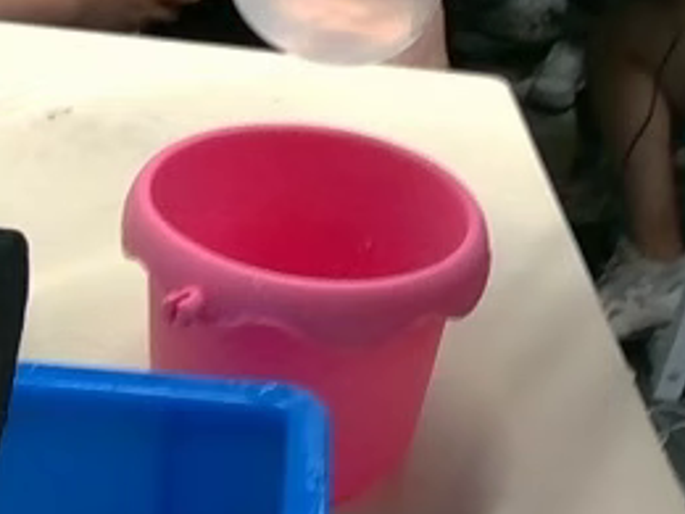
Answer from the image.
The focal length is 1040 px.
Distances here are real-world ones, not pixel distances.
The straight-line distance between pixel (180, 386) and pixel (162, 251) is 1.9 in.
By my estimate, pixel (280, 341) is 12.0 in from the camera.
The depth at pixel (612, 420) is 16.4 in.
